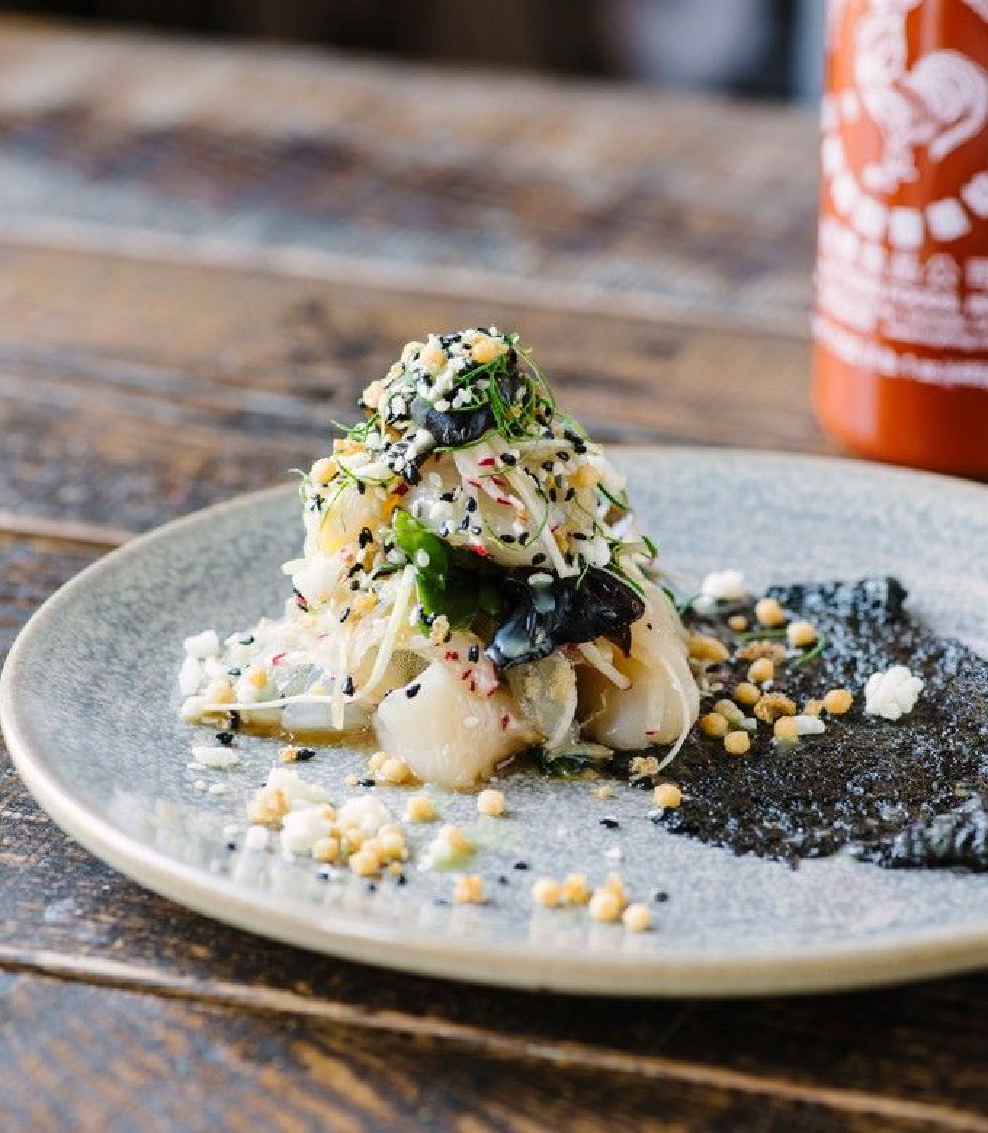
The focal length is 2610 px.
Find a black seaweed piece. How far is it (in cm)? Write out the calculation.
Location: (561, 616)
Opposite edges: (486, 650), (634, 591)
Size in the image = sqrt((634 - 486)**2 + (650 - 591)**2) = 159 px
Real size ~ 3.5 cm
Distance = focal length * real size / size in the image = 2610 * 3.5 / 159 = 57.5 cm
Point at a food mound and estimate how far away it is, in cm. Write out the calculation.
Location: (464, 584)
Opposite edges: (189, 650), (651, 545)
Size in the image = sqrt((651 - 189)**2 + (650 - 545)**2) = 474 px
Real size ~ 10.6 cm
Distance = focal length * real size / size in the image = 2610 * 10.6 / 474 = 58.4 cm
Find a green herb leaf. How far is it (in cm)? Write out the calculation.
Location: (445, 574)
Opposite edges: (394, 514), (491, 616)
Size in the image = sqrt((491 - 394)**2 + (616 - 514)**2) = 141 px
Real size ~ 3.1 cm
Distance = focal length * real size / size in the image = 2610 * 3.1 / 141 = 57.4 cm
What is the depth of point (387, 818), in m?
0.55
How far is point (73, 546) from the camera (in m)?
0.72
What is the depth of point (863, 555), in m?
0.67
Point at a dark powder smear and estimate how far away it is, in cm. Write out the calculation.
Location: (856, 750)
Opposite edges: (658, 819), (987, 697)
Size in the image = sqrt((987 - 658)**2 + (819 - 697)**2) = 351 px
Real size ~ 7.7 cm
Distance = focal length * real size / size in the image = 2610 * 7.7 / 351 = 57.3 cm
